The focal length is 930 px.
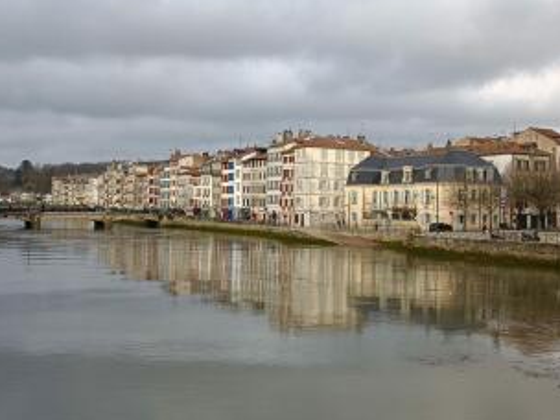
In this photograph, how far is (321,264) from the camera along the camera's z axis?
212 feet

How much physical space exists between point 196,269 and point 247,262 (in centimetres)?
845

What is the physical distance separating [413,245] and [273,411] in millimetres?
60544

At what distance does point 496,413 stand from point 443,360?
625 centimetres

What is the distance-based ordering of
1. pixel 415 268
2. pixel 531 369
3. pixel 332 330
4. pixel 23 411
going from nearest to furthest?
pixel 23 411 → pixel 531 369 → pixel 332 330 → pixel 415 268

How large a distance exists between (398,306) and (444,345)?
10554mm

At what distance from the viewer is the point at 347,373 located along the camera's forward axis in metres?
23.4

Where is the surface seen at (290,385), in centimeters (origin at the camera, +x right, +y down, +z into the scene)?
(24, 411, 2178)

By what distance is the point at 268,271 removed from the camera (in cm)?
5817

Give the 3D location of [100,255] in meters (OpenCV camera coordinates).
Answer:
(-14.18, 3.56, 74.07)

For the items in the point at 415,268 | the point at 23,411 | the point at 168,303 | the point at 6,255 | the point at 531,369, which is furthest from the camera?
the point at 6,255

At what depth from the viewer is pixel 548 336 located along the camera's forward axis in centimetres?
3034

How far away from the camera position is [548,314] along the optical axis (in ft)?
120

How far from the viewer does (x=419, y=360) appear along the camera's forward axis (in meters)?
25.3

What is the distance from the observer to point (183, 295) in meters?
42.8

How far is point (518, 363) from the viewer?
2479cm

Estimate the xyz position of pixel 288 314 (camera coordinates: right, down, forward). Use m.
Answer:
(0.33, 4.01, 35.88)

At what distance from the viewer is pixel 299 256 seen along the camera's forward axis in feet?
242

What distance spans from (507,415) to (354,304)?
804 inches

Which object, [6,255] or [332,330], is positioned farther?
[6,255]

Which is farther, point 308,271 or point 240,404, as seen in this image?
point 308,271

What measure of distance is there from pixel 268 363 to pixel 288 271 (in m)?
33.6

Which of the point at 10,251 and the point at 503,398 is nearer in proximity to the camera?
the point at 503,398
